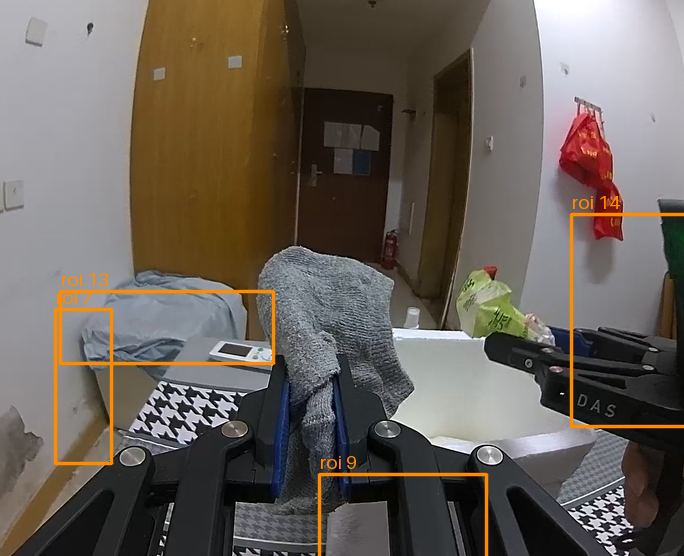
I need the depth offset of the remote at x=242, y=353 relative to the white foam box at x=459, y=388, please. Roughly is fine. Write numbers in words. eight inches
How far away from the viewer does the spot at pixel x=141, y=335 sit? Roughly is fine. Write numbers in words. thirty-nine inches
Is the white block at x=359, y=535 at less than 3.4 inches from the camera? no
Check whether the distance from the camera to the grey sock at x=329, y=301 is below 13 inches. yes
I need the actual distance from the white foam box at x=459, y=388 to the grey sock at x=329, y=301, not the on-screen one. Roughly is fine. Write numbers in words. ten inches
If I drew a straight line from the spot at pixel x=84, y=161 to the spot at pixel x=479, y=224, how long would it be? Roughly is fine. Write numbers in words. eighty-one inches
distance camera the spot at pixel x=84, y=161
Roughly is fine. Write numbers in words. thirty-six inches
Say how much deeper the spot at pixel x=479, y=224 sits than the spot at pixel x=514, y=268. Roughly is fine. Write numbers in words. sixteen inches
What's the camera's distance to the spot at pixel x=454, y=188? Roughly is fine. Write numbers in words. one hundred one inches
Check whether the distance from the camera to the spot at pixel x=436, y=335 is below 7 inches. no
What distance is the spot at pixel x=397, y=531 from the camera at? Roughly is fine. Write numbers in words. two inches
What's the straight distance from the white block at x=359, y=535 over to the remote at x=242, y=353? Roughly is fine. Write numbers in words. fifteen inches
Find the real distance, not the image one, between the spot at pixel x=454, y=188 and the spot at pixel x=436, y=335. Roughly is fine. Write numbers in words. ninety-nine inches
